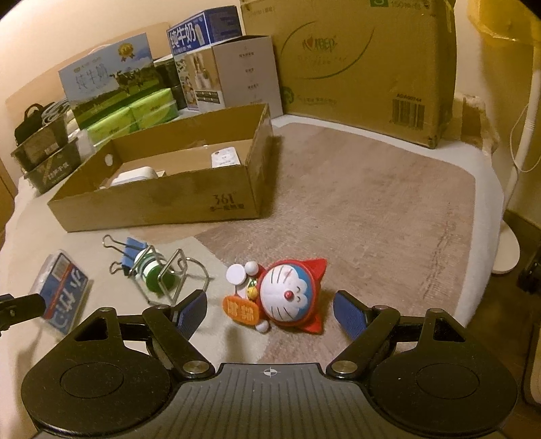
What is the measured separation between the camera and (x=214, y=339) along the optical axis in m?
0.179

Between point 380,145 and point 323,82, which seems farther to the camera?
point 323,82

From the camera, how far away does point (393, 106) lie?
1.087ft

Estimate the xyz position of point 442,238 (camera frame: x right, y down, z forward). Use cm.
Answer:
(16.8, 0.5, 20.6)

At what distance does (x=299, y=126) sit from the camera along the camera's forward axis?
43.8 cm

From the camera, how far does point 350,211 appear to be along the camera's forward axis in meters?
0.256

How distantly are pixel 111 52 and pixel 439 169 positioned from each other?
0.796m

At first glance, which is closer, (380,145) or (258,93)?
(380,145)

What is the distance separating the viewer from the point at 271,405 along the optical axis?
0.148 feet

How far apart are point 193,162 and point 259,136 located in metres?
0.156

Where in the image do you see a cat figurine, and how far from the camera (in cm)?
(284, 294), 15.5 cm

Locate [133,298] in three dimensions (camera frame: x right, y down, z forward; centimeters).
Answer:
(-13.4, 6.3, 21.5)

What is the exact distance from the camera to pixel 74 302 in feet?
0.657

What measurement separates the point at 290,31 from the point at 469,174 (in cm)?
38.8

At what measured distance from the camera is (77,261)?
0.266 meters

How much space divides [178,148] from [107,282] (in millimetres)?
297

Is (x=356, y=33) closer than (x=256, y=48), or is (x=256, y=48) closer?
(x=356, y=33)

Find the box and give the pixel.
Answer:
(162, 195)

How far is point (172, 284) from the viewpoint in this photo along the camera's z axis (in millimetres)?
221
